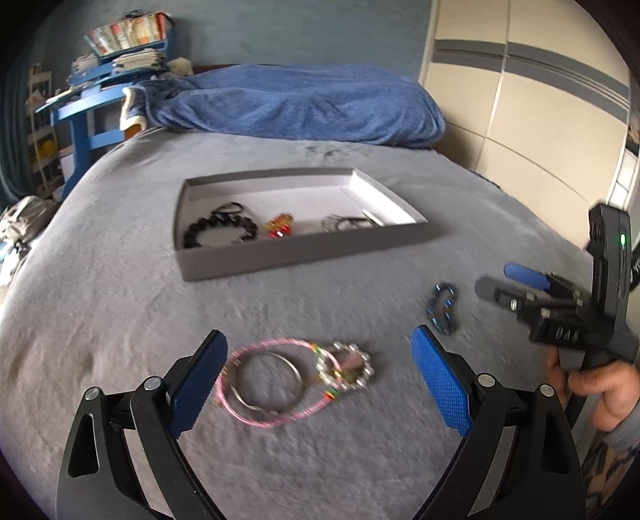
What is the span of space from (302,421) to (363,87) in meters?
1.181

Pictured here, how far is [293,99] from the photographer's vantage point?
2.635 ft

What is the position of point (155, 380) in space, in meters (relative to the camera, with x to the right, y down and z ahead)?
(-0.058, 0.041, 0.065)

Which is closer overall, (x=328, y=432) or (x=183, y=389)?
(x=183, y=389)

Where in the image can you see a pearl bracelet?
(346, 370)

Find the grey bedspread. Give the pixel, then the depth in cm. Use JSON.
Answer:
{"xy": [120, 304], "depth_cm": 16.8}

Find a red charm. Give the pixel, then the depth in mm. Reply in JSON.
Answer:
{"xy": [280, 229], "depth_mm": 270}

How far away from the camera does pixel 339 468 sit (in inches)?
4.27

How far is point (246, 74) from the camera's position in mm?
861

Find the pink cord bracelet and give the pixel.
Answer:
(276, 416)

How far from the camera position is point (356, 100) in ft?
2.913

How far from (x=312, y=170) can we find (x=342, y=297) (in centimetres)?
25.4

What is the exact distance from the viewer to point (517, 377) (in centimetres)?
15.9

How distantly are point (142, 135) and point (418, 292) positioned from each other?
89.6 centimetres

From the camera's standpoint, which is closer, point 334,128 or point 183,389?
point 183,389

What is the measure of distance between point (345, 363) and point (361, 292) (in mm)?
81

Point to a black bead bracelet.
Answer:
(220, 234)

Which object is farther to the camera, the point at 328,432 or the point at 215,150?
the point at 215,150

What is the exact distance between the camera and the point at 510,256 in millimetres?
345

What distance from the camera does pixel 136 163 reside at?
429 millimetres

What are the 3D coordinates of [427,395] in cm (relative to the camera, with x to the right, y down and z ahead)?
(7.9, 9.6, 15.1)

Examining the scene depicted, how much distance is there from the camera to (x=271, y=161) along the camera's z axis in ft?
1.646
